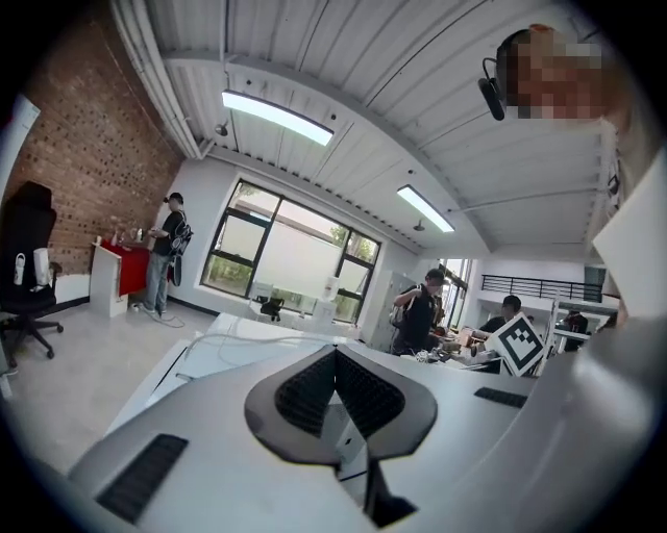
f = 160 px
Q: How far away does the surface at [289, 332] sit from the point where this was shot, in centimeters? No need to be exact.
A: about 42 centimeters
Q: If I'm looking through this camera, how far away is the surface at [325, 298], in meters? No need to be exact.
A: about 2.86 meters
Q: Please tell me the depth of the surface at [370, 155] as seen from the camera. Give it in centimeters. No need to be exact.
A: about 176 centimeters
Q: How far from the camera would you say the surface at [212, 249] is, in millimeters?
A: about 2520 millimeters
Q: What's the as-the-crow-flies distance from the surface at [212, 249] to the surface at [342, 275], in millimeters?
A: about 2765 millimeters
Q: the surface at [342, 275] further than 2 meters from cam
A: yep
